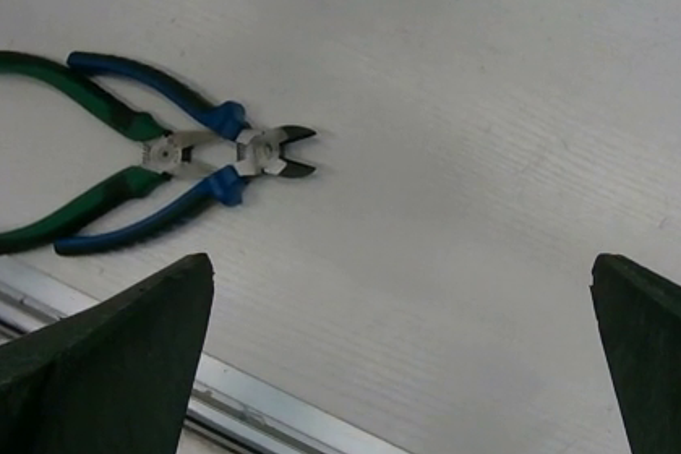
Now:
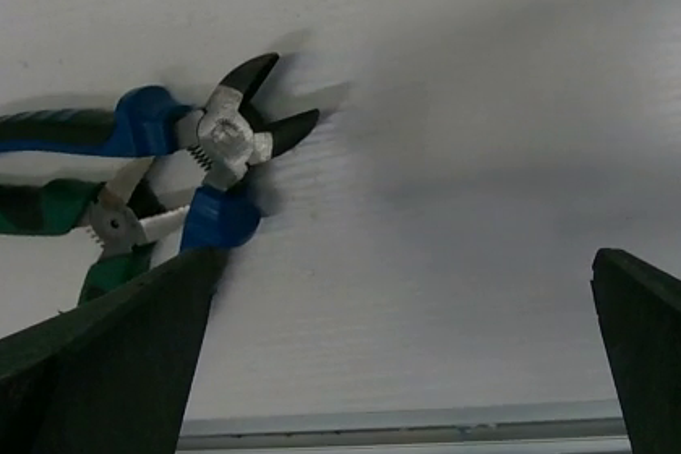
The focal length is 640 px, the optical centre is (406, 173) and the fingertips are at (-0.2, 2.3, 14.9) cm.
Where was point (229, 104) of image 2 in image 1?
[275, 137]
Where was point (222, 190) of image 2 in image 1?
[240, 174]
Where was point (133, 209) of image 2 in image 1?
[182, 154]
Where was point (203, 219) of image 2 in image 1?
[220, 181]
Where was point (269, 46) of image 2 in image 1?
[312, 125]
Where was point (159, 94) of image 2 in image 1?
[242, 111]
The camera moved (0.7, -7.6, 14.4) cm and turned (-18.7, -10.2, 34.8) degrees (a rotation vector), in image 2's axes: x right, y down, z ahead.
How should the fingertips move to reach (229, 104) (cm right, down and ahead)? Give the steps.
Match in image 1: (275, 137)
Lens distortion: small
Corrected for the turn = (275, 137) rotated by (18.7, 10.2, -34.8) degrees = (320, -15)
Shift in y = -15 − 104 = -119 px
Pixels from centre = -15 − 173 = -188 px
Depth = (focal length × move down − pixels from centre × move ahead) ÷ shift = (640 × (-7.6) − (-188) × 14.4) ÷ (-119) = (-4864 − (-2707.2)) ÷ (-119) = -2156.8 ÷ (-119) = 18.1 cm
Right of the camera = (x − centre x) × depth ÷ focal length = (229 − 406) × 18.1 ÷ 640 = -5.0 cm
Down from the camera = (y − centre y) × depth ÷ focal length = (104 − 173) × 18.1 ÷ 640 = -2.0 cm
From the fingertips = (right, down, depth) − fingertips = (-5.0, -2.0, 18.1) − (-0.2, 2.3, 14.9) = (-4.8, -4.3, 3.2) cm
Between the fingers? no
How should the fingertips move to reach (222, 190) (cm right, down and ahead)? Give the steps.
Match in image 1: (240, 174)
Lens distortion: small
Corrected for the turn = (240, 174) rotated by (18.7, 10.2, -34.8) degrees = (316, 37)
Shift in y = 37 − 190 = -153 px
Pixels from centre = 37 − 173 = -136 px
Depth = (focal length × move down − pixels from centre × move ahead) ÷ shift = (640 × (-7.6) − (-136) × 14.4) ÷ (-153) = (-4864 − (-1958.4)) ÷ (-153) = -2905.6 ÷ (-153) = 19.0 cm
Right of the camera = (x − centre x) × depth ÷ focal length = (222 − 406) × 19.0 ÷ 640 = -5.5 cm
Down from the camera = (y − centre y) × depth ÷ focal length = (190 − 173) × 19.0 ÷ 640 = 0.5 cm
From the fingertips = (right, down, depth) − fingertips = (-5.5, 0.5, 19.0) − (-0.2, 2.3, 14.9) = (-5.3, -1.8, 4.1) cm
Between the fingers? no
